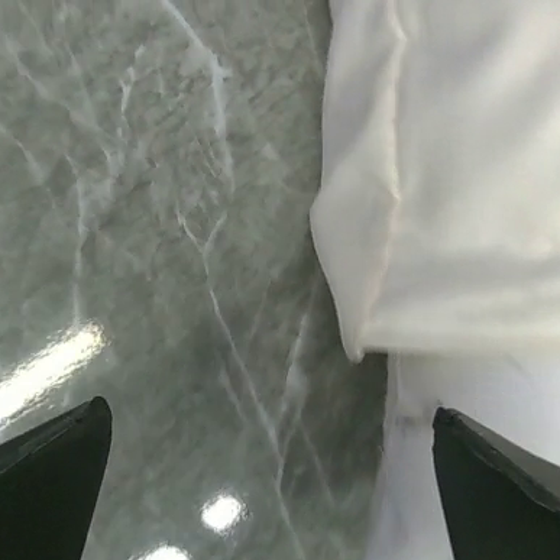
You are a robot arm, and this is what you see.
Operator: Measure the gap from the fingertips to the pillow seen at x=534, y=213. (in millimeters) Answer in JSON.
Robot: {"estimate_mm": 136}
